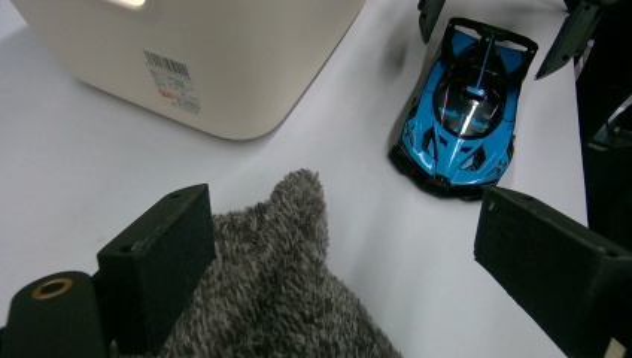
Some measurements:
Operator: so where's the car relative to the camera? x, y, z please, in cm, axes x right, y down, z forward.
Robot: (8.1, -1.6, 19.3)
